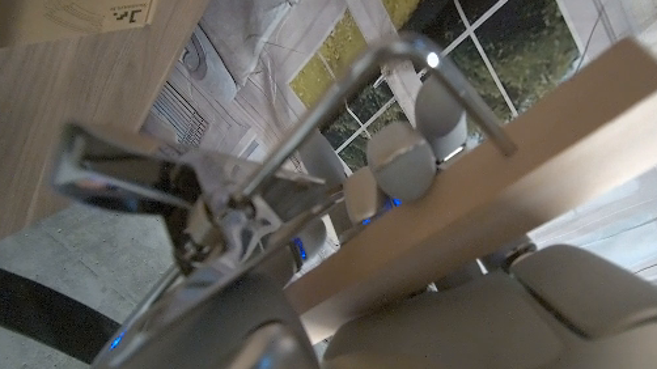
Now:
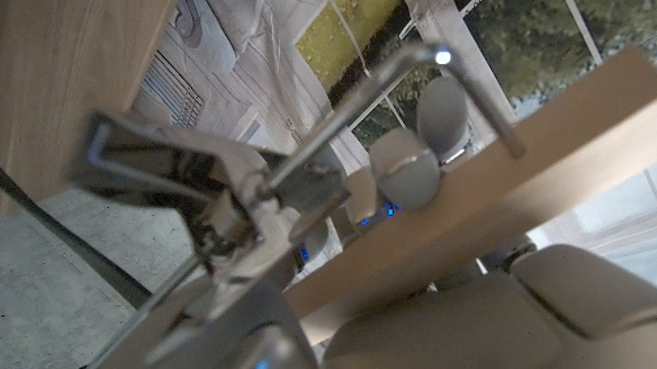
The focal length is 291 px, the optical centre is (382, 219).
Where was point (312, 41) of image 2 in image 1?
[303, 81]
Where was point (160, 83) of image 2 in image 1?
[168, 108]
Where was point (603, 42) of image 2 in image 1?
[518, 103]
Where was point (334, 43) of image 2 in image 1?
[321, 84]
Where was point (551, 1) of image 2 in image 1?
[481, 73]
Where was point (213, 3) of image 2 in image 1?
[217, 45]
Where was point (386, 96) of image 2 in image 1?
[365, 128]
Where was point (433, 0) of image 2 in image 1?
[398, 62]
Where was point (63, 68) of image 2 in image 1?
[92, 106]
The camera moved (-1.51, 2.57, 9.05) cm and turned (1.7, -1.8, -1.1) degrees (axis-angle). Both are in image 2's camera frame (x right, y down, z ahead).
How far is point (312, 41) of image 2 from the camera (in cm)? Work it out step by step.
Match in image 1: (303, 81)
Lens distortion: small, but non-square pixels can throw off triangulation
Estimated depth ≈ 38.4 cm
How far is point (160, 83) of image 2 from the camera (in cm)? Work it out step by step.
Match in image 1: (168, 108)
Lens distortion: small, but non-square pixels can throw off triangulation
Estimated depth ≈ 53.7 cm
